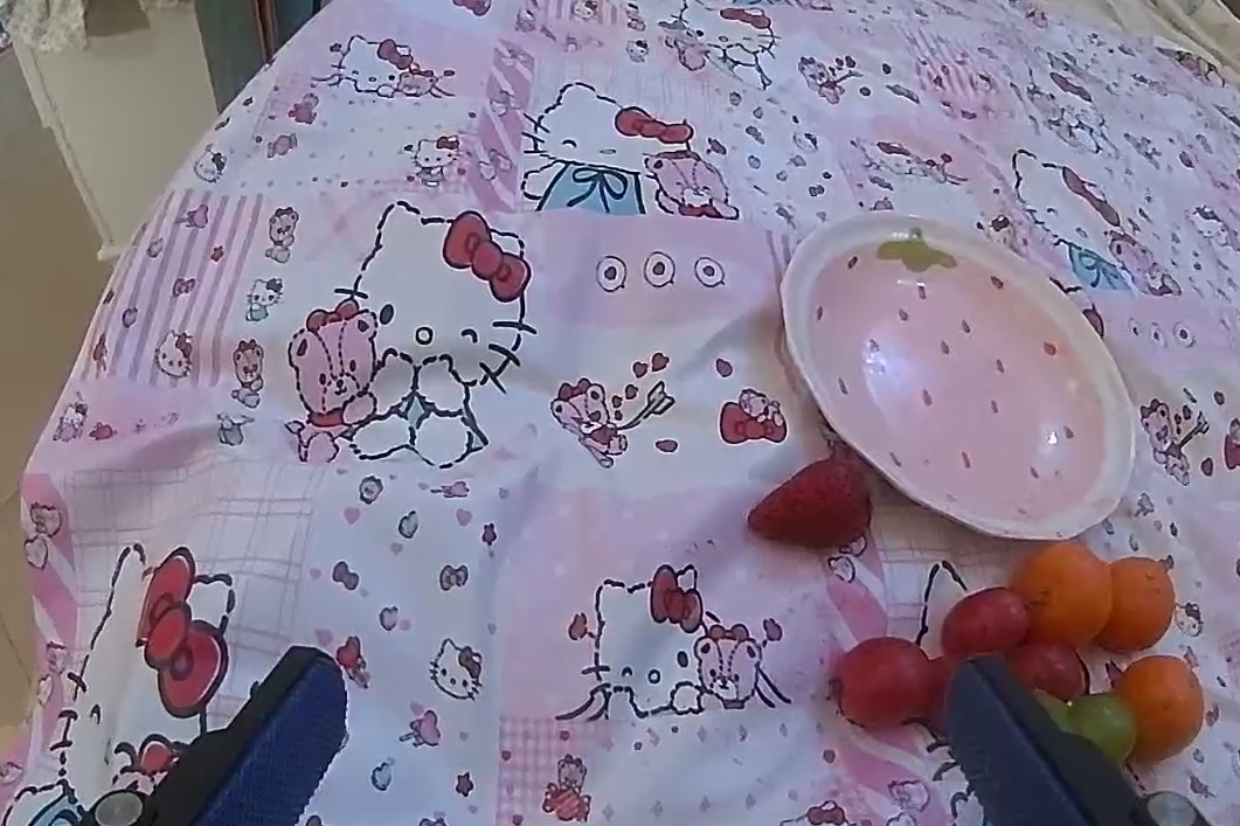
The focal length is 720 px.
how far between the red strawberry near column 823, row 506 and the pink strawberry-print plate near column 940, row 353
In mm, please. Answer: It comes to 146 mm.
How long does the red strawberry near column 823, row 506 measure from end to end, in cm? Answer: It comes to about 4.3 cm.
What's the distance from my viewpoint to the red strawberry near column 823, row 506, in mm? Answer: Close to 257 mm.
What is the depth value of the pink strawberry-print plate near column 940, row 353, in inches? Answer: Close to 13.7 in.
